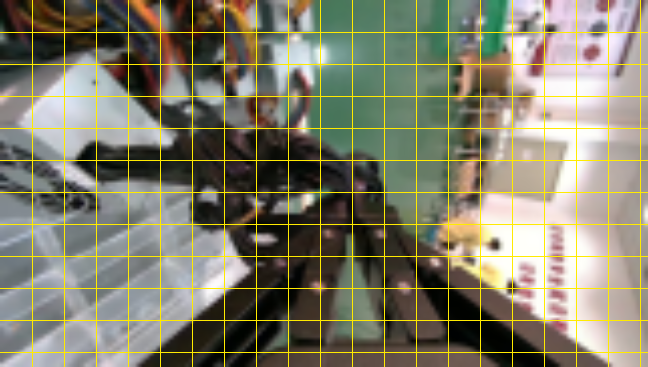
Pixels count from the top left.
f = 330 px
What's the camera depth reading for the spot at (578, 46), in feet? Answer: About 20.3 ft from the camera.
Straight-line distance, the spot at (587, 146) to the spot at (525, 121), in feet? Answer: Roughly 4.1 ft.
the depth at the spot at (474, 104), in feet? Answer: 22.7 ft, roughly.
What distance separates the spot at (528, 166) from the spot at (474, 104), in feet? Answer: Looks like 6.3 ft.
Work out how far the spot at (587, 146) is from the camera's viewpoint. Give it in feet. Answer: Its depth is about 21.9 ft.
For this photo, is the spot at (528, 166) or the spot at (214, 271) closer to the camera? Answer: It's the spot at (214, 271).
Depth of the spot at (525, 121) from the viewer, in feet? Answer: Looks like 23.0 ft.
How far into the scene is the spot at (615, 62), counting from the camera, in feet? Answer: It's roughly 19.9 ft from the lens.
